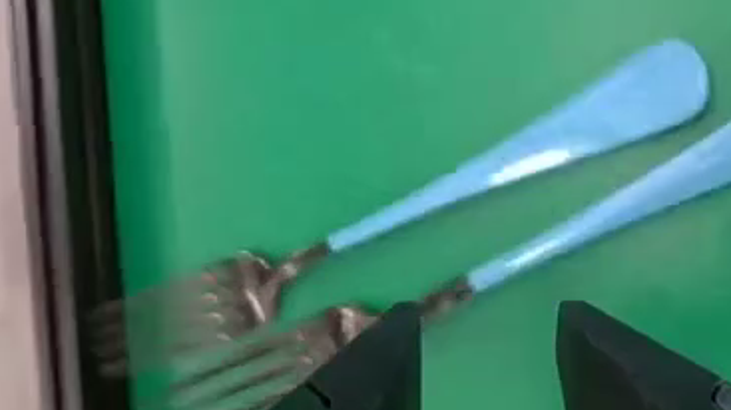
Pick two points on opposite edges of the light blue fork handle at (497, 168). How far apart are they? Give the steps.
Real size ≈ 9.5 cm
Endpoints: (334, 250), (704, 65)
Size in pixels = sqrt((704 - 334)^2 + (250 - 65)^2) = 414 px
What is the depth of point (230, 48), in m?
0.185
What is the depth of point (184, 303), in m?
0.187
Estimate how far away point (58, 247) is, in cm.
19.4
